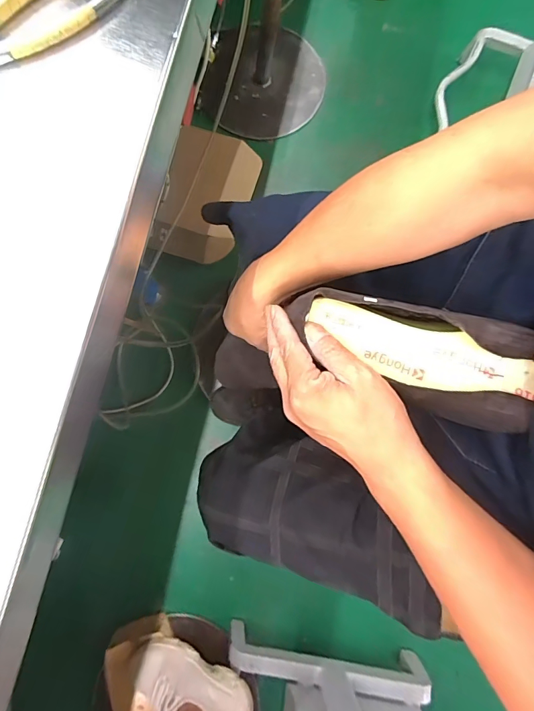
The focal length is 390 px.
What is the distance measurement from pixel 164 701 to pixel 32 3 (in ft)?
3.33

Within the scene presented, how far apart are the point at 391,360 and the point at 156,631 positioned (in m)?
0.84

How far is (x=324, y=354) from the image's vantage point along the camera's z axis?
322 mm

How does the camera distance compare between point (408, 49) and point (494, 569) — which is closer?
point (494, 569)

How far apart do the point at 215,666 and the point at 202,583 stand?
0.16m

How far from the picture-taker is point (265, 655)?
873 millimetres

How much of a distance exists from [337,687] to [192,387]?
621mm

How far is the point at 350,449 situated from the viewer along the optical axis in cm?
31.5

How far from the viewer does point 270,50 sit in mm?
881

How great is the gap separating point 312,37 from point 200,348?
0.92m

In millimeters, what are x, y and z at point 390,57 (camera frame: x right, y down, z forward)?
(344, -848, 1020)

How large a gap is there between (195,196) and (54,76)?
25.93 inches

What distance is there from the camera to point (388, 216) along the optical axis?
30.6 centimetres

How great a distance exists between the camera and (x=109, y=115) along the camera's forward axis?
0.26 metres

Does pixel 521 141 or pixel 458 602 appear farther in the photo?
pixel 458 602

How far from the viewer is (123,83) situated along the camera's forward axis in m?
0.25

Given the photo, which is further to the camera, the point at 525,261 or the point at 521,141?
the point at 525,261

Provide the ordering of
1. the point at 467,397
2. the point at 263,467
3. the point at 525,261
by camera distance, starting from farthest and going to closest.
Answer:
1. the point at 263,467
2. the point at 525,261
3. the point at 467,397

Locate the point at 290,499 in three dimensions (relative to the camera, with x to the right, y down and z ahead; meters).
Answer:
(0.019, 0.144, 0.458)

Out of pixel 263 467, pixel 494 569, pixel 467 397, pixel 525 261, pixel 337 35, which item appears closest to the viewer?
pixel 494 569

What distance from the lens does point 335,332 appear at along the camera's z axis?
348 millimetres

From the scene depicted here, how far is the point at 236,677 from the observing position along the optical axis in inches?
32.59

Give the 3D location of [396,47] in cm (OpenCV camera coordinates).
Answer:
(36.7, -88.9, 103.0)
